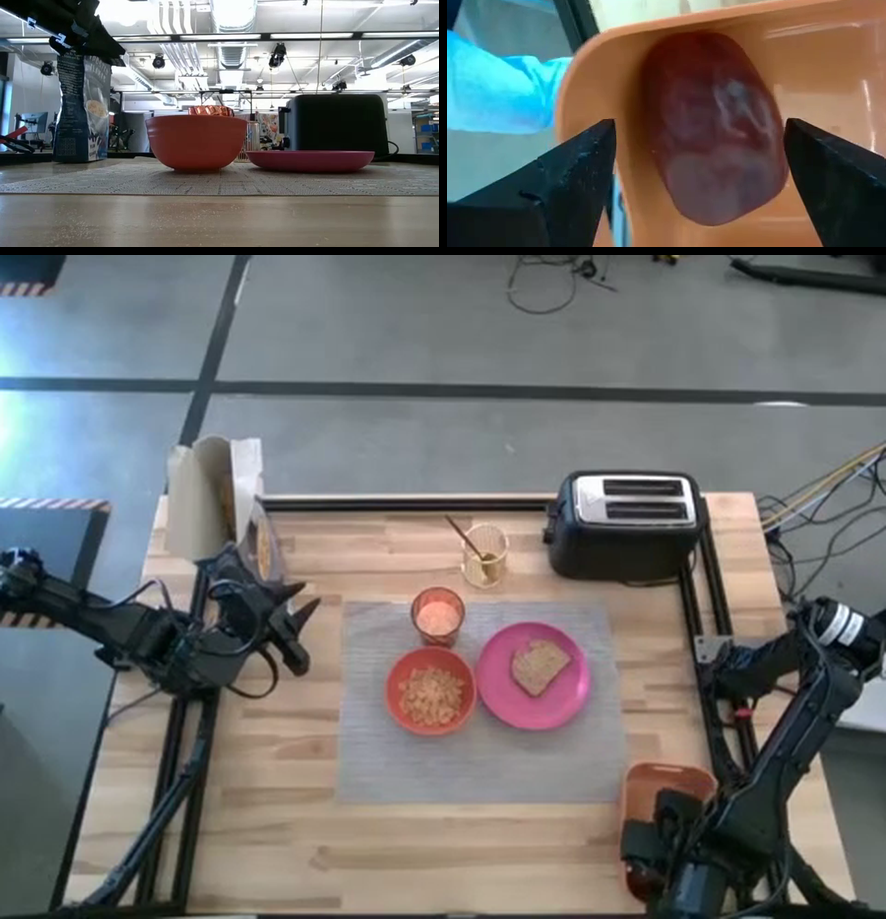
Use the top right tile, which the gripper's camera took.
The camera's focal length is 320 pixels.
fingers to the dark red fruit at 714,138 how far
[cm] No need to be exact.
I'd put it at 1 centimetre.
